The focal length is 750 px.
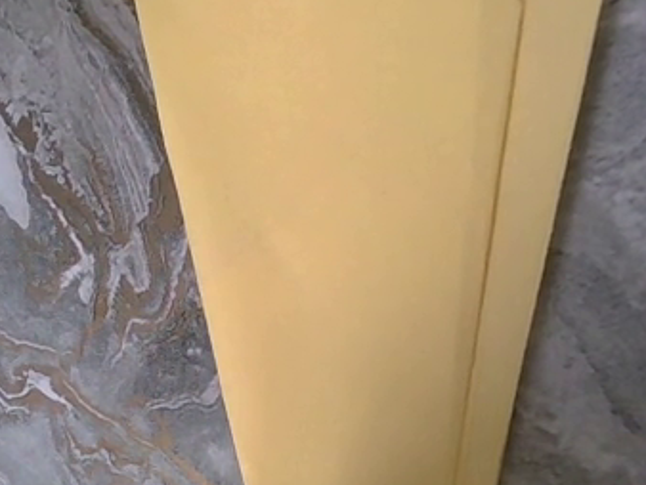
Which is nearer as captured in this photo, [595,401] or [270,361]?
[595,401]

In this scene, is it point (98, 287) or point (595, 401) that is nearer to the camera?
point (595, 401)

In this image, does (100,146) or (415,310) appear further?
(100,146)

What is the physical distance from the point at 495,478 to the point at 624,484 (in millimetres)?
13

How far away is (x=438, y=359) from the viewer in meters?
0.08

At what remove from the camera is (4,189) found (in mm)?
122

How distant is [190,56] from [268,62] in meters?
0.01

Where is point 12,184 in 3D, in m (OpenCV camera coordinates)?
(-0.050, -0.009, 0.121)

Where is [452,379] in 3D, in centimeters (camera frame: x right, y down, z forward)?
(1.4, 1.4, 7.8)

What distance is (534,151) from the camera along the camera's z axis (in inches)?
2.81

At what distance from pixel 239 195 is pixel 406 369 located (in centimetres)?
2.9

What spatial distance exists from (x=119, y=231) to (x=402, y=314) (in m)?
0.05

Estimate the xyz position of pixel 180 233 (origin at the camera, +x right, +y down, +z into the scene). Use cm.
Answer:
(-1.9, -0.1, 10.0)

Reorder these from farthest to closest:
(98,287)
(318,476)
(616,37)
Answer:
(98,287) > (318,476) > (616,37)

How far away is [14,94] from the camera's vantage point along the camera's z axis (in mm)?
118

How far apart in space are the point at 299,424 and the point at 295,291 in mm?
17

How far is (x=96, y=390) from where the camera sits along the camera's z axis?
114mm

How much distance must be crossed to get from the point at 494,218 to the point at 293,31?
1.19 inches

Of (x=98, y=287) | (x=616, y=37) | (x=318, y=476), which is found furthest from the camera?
(x=98, y=287)

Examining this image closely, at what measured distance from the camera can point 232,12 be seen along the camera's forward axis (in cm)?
8.9

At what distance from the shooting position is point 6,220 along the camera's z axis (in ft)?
0.40

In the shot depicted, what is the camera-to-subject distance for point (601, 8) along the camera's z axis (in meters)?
0.07

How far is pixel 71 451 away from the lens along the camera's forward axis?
12.0 centimetres
